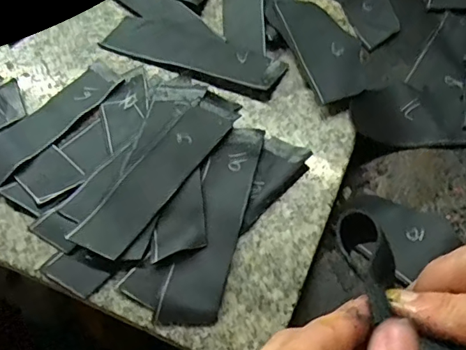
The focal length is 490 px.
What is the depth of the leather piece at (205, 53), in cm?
33.5
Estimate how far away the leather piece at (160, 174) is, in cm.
28.4
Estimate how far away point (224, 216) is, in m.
0.27
